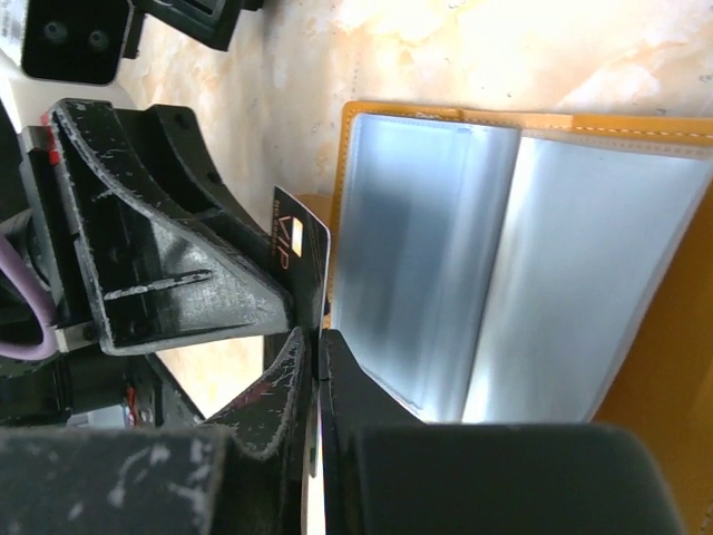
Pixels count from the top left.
Q: Give me the depth of the spot at 48,35. I need it in m. Digits only.
A: 0.186
Q: Range to the spot at 587,240? I need it in m. Digits only.
A: 0.117
Q: the spot at 354,210 further from lens than the spot at 507,367
A: yes
Q: What is the depth value of the spot at 16,412? I need it in m. Digits only.
A: 0.408
Q: Looking at this photo, what's the depth of the spot at 702,237? I need it in m. Digits only.
A: 0.106
Q: How far away from the viewer does the spot at 455,130 sit? I need it in m. Digits only.
A: 0.144
